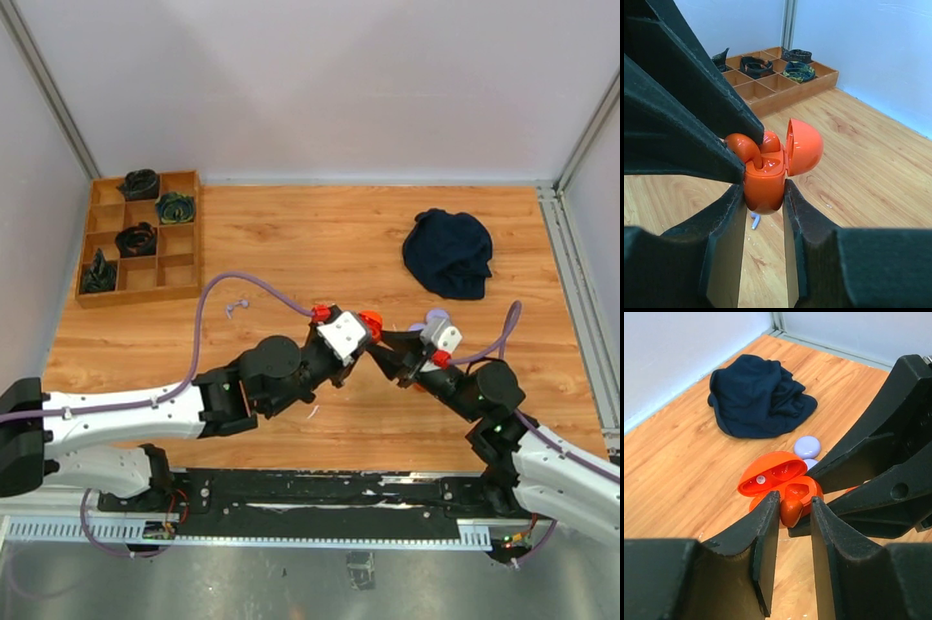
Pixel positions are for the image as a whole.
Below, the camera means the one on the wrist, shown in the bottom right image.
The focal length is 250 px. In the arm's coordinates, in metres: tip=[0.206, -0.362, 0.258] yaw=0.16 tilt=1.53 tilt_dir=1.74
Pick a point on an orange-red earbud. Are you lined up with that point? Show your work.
Orange-red earbud: at (791, 512)
Spot straight below the gripper: (820, 589)
Error right in the picture ~ -0.002 m
Error up in the picture ~ -0.007 m, ignoring height (the point only appears above the landing spot because of the viewpoint)
Picture right, in the arm's axes = (cos(yaw), sin(yaw)) = (cos(0.16), sin(0.16)) = (0.987, 0.159)
Picture up, in the arm's axes = (-sin(yaw), cos(yaw)) = (-0.159, 0.987)
Move = error right * picture right + error up * picture up = -0.002 * (0.987, 0.159) + (-0.007) * (-0.159, 0.987) = (-0.001, -0.007) m
Goal = tip + move = (0.206, -0.362) + (-0.001, -0.007) = (0.205, -0.369) m
Length of the move = sqrt((-0.001)**2 + (-0.007)**2) = 0.007 m
Lined up (within 0.02 m)? 0.007 < 0.02, so yes
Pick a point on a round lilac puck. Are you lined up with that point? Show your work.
Round lilac puck: at (808, 447)
Spot straight below the gripper: (820, 589)
Error right in the picture ~ -0.013 m
Error up in the picture ~ 0.233 m
Picture right, in the arm's axes = (cos(yaw), sin(yaw)) = (cos(0.16), sin(0.16)) = (0.987, 0.159)
Picture up, in the arm's axes = (-sin(yaw), cos(yaw)) = (-0.159, 0.987)
Move = error right * picture right + error up * picture up = -0.013 * (0.987, 0.159) + 0.233 * (-0.159, 0.987) = (-0.050, 0.228) m
Goal = tip + move = (0.206, -0.362) + (-0.050, 0.228) = (0.156, -0.134) m
Length of the move = sqrt((-0.050)**2 + 0.228**2) = 0.233 m
Lined up (within 0.02 m)? 0.233 >= 0.02, so no
